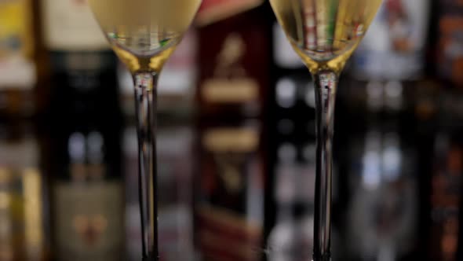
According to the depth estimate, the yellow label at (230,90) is 101.3 cm from the camera.
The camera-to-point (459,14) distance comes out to 99.6 cm.
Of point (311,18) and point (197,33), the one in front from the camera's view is point (311,18).
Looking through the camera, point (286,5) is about 60.4 cm away.
